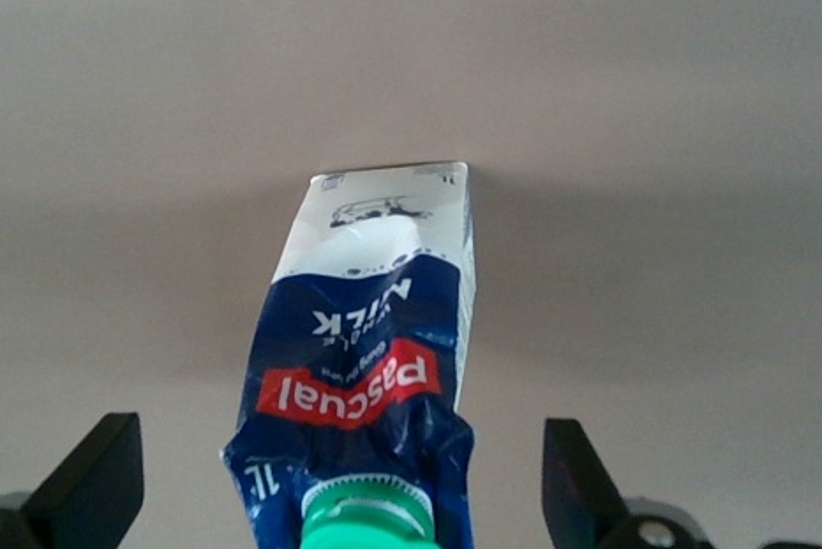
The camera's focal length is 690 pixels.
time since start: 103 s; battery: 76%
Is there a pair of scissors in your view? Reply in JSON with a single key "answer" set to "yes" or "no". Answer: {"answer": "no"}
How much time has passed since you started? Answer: It has been 103 s since the start.
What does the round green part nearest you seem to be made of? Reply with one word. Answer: Plastic
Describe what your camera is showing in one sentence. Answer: A blue and white Pascual milk carton with a green cap is on a plain pale surface, with dark gripper fingers on either side of it.
